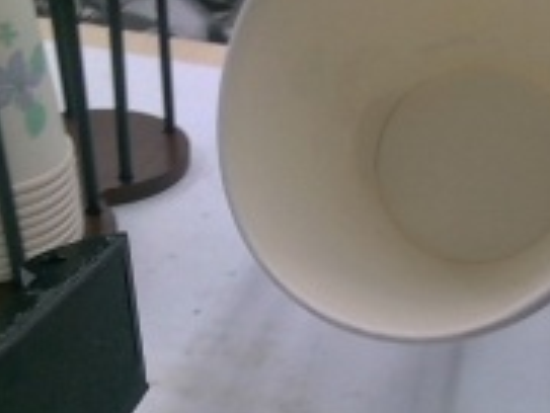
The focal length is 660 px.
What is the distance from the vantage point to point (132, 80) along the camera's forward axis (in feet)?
1.784

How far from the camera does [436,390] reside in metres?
0.265

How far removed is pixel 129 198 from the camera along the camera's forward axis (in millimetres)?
381

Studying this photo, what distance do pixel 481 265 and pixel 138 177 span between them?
10.16 inches

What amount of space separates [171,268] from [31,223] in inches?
2.75

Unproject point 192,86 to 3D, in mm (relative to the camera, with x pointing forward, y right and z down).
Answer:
(542, -62, -93)

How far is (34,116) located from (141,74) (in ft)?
0.927

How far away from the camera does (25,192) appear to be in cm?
28.2

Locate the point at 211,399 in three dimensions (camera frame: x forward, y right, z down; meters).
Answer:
(0.258, -0.024, 0.075)

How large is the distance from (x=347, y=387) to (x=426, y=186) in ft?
0.403

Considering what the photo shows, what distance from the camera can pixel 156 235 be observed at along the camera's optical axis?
359mm

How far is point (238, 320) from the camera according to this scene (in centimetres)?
30.1

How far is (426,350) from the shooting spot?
286mm

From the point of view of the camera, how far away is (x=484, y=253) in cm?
16.8

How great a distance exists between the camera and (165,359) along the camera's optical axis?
0.277 m

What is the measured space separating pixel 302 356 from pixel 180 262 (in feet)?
0.294

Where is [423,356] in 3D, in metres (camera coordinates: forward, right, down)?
(0.282, 0.066, 0.066)
